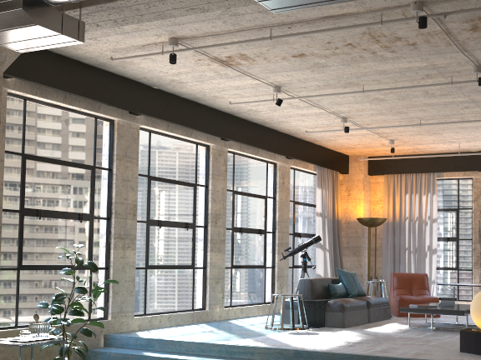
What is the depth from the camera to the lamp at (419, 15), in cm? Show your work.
Edges: (415, 1), (424, 29)
True size parallel to the image plane ~ 25.4 cm
Apparent size = sqrt((424 - 415)**2 + (29 - 1)**2) = 29 px
Focal length ~ 740 px
Depth = focal length * true size / apparent size = 740 * 25.4 / 29 = 648.1 cm
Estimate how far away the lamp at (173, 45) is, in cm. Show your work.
Edges: (172, 37), (175, 64)
True size parallel to the image plane ~ 28.3 cm
Apparent size = sqrt((175 - 172)**2 + (64 - 37)**2) = 27 px
Depth = focal length * true size / apparent size = 740 * 28.3 / 27 = 775.6 cm
